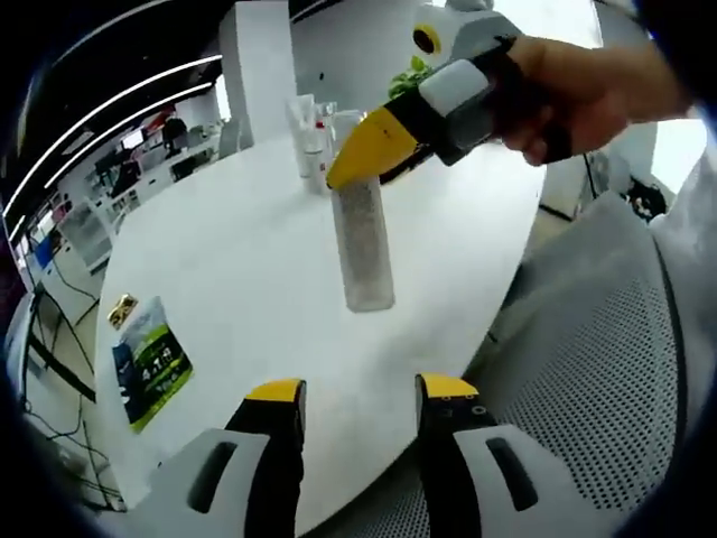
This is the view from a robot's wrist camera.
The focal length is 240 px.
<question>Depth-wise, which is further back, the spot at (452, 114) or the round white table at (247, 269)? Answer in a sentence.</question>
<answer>In terms of distance to the camera, between the spot at (452, 114) and the round white table at (247, 269) the larger belongs to the round white table at (247, 269).</answer>
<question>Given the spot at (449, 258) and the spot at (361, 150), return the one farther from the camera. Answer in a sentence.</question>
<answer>Between the spot at (449, 258) and the spot at (361, 150), the greater distance from the camera belongs to the spot at (449, 258).</answer>
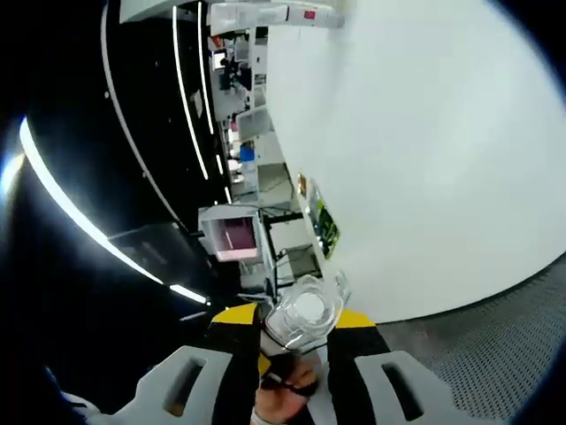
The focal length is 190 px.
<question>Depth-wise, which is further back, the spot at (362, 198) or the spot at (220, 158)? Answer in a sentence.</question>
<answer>In terms of distance to the camera, between the spot at (362, 198) and the spot at (220, 158) the larger belongs to the spot at (220, 158).</answer>
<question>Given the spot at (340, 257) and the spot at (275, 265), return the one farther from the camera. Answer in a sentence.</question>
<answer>Between the spot at (340, 257) and the spot at (275, 265), the greater distance from the camera belongs to the spot at (275, 265).</answer>
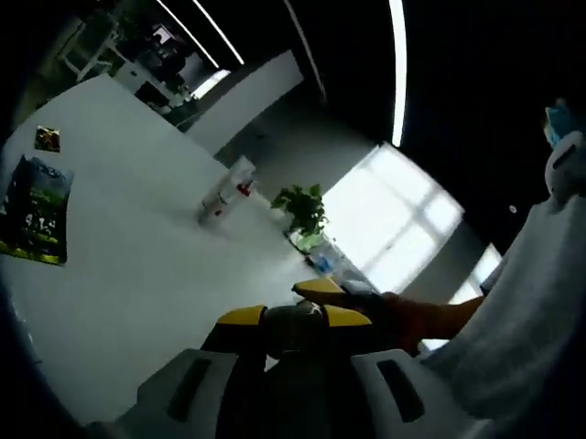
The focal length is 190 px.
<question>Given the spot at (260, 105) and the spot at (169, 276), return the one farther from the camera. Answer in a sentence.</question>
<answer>Between the spot at (260, 105) and the spot at (169, 276), the greater distance from the camera belongs to the spot at (260, 105).</answer>
